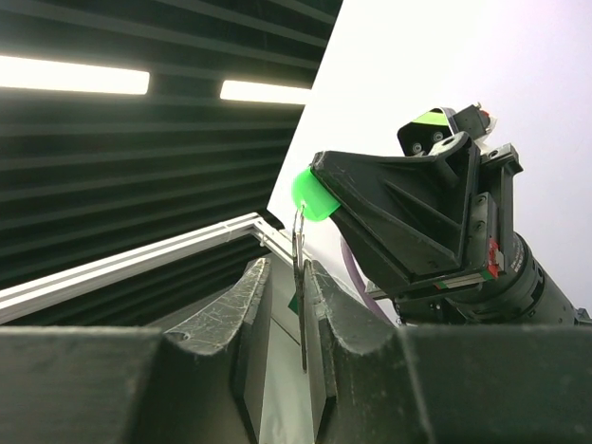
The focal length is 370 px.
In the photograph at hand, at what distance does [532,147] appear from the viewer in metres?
0.522

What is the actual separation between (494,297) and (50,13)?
6.229 feet

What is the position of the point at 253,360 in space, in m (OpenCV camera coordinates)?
(-0.009, 0.029, 0.078)

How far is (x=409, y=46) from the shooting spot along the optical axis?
599mm

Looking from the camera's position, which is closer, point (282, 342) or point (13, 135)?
point (13, 135)

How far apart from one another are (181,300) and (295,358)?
125.4 cm

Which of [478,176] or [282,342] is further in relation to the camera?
[282,342]

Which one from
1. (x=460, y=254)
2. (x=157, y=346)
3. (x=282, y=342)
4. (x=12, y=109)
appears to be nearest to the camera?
(x=157, y=346)

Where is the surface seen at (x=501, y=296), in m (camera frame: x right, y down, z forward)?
(0.119, 0.043, 0.215)

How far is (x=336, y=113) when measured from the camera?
71.2 cm

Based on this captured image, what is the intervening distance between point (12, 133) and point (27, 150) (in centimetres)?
13.7

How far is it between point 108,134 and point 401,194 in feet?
7.501

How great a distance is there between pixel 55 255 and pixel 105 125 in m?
0.984

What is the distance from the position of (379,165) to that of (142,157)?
2.466 meters

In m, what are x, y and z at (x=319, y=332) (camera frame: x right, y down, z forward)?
(0.005, 0.024, 0.080)

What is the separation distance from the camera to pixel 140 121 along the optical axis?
219.0cm

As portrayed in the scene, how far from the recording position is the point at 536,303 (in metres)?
0.224

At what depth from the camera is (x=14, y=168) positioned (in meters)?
1.873

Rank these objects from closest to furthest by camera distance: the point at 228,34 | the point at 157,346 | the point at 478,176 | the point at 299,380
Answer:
1. the point at 157,346
2. the point at 478,176
3. the point at 228,34
4. the point at 299,380

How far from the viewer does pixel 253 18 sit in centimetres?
219.7

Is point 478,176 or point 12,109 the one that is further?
point 12,109

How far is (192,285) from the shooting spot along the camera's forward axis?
358.6cm

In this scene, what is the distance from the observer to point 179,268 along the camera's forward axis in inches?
128.44
